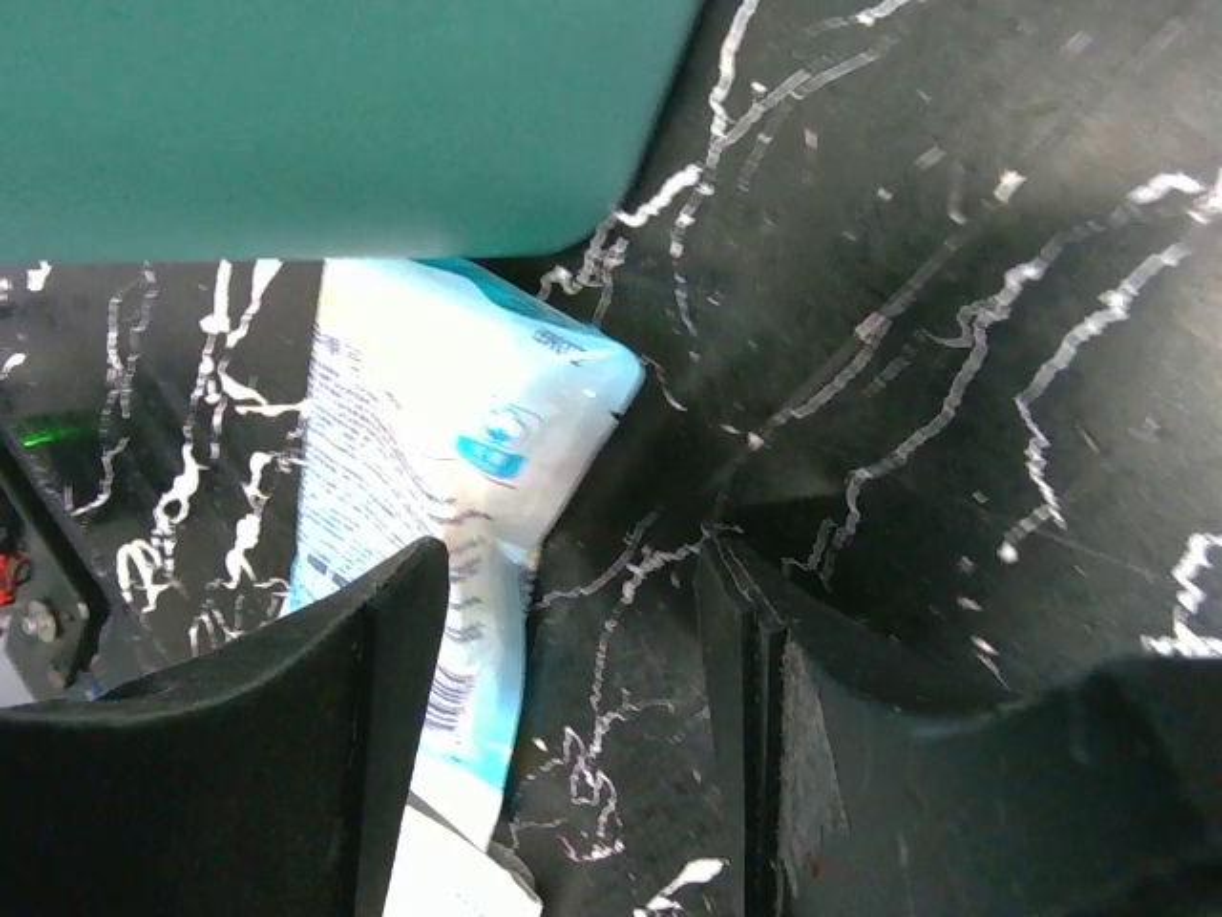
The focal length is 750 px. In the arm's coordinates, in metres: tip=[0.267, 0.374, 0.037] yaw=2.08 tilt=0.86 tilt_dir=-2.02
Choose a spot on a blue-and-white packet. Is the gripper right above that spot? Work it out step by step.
Blue-and-white packet: pixel (464, 405)
Where the gripper would land: (619, 527)
Gap right in the picture ~ -0.016 m
Gap up in the picture ~ 0.028 m
Picture right, in the arm's axes = (cos(yaw), sin(yaw)) = (cos(2.08), sin(2.08)) = (-0.487, 0.873)
Picture up, in the arm's axes = (-sin(yaw), cos(yaw)) = (-0.873, -0.487)
Move = gap right * picture right + gap up * picture up = -0.016 * (-0.487, 0.873) + 0.028 * (-0.873, -0.487) = (-0.017, -0.028) m
New position = tip + move = (0.267, 0.374) + (-0.017, -0.028) = (0.250, 0.346) m
Distance to move = sqrt((-0.017)**2 + (-0.028)**2) = 0.033 m
Lined up (within 0.02 m)? 0.033 >= 0.02, so no
